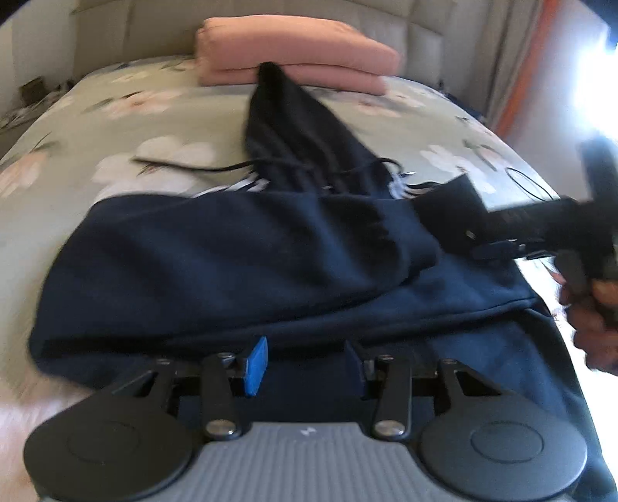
**Question:** Point to a pale green flowered cover, then give the depth in mm.
**Answer:** (115, 128), 440 millimetres

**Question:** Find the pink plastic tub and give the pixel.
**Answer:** no pink plastic tub in view

**Question:** Find a folded pink blanket. Give the pixel, then the depth in mm.
**Answer:** (293, 53), 648 millimetres

**Question:** How far into the scene is the spot at pixel (184, 145), counting from the camera?
**Answer:** 415 millimetres

